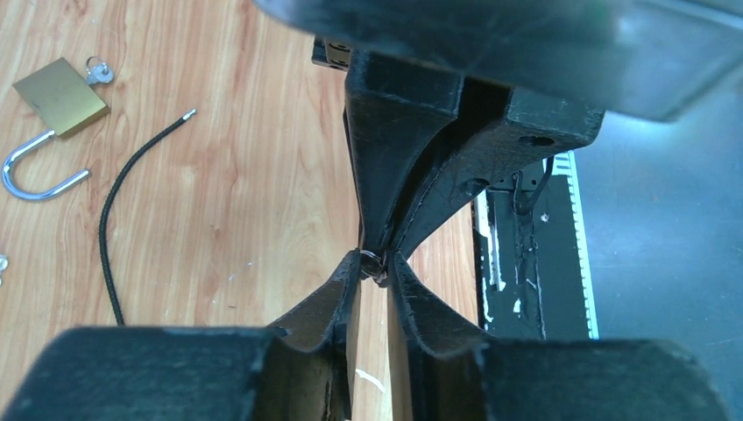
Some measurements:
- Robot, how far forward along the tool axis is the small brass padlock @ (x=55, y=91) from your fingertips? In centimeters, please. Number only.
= 23.0
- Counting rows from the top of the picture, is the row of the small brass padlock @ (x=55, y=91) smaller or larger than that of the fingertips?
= Smaller.
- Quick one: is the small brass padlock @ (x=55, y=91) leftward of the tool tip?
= Yes.
